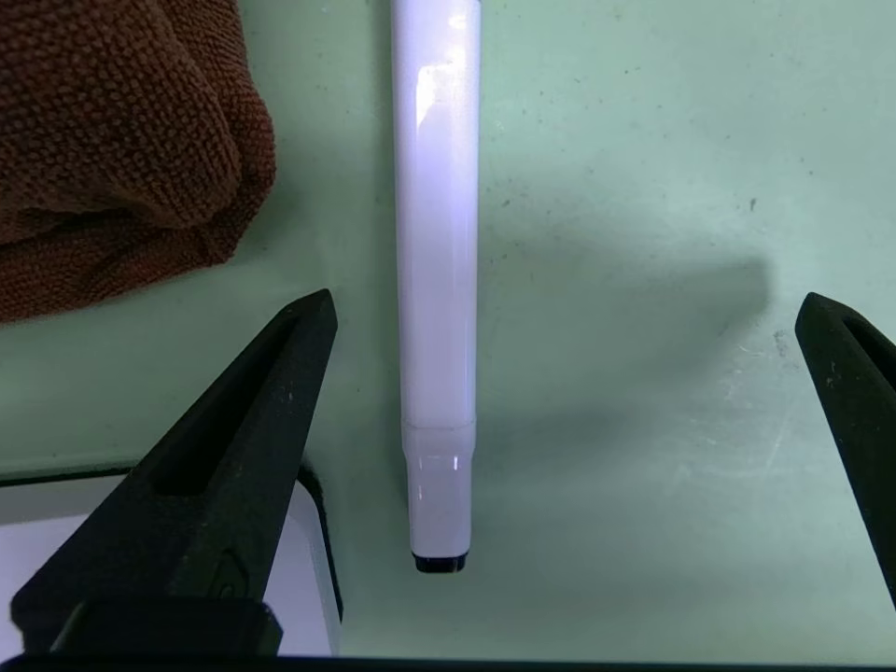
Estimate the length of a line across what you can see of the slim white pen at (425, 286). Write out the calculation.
Physical span ≈ 1.5 cm
Opposite edges: (398, 286), (476, 286)
Span in pixels = 476 − 398 = 78 px
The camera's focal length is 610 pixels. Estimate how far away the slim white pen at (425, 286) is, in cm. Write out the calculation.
Distance from the camera = focal length × physical span ÷ span in pixels = 610 × 1.5 ÷ 78 = 11.7 cm
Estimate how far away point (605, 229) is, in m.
0.127
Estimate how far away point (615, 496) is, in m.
0.144
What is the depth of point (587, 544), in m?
0.147
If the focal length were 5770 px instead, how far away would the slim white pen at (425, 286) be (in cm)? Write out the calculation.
Distance from the camera = focal length × physical span ÷ span in pixels = 5770 × 1.5 ÷ 78 = 111.0 cm
